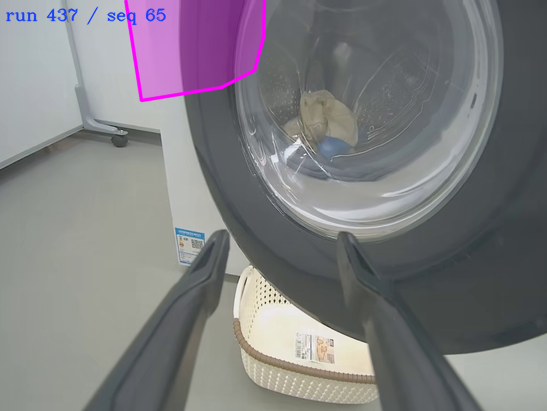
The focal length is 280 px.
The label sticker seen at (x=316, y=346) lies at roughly 0.542 meters from the camera.
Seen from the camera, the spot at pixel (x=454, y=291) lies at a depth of 0.209 meters.
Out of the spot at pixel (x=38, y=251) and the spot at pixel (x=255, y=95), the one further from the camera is the spot at pixel (x=38, y=251).
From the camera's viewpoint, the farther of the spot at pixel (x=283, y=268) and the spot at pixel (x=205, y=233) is the spot at pixel (x=205, y=233).
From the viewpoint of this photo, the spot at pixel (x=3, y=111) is 0.839 meters away.
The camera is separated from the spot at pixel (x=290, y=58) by 0.408 meters.
